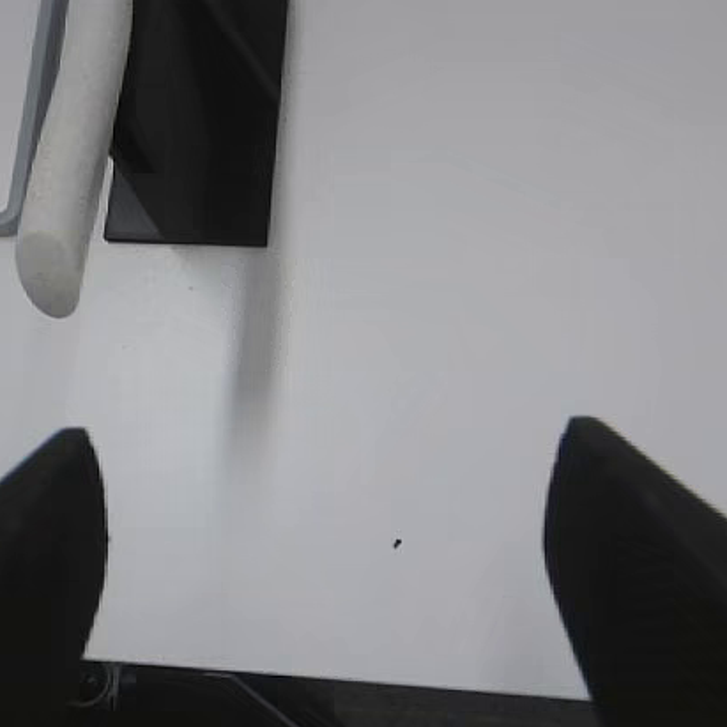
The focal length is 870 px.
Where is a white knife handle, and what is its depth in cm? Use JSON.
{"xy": [69, 165], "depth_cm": 26.3}
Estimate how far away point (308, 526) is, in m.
0.370
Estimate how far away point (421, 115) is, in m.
0.427
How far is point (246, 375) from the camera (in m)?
0.392
